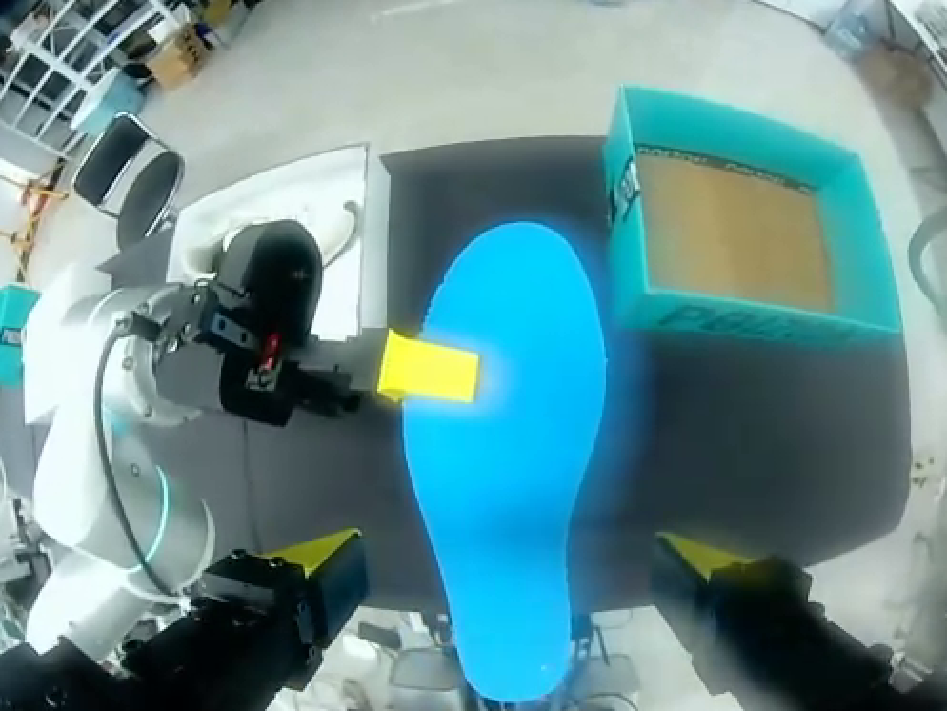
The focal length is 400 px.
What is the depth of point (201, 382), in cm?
15.1
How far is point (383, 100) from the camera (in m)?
1.341
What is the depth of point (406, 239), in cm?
53.6
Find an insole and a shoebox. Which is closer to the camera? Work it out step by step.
Insole: pixel (509, 448), depth ≈ 17.0 cm
Shoebox: pixel (745, 218), depth ≈ 50.8 cm
Comparison: 17.0 < 50.8
Answer: insole
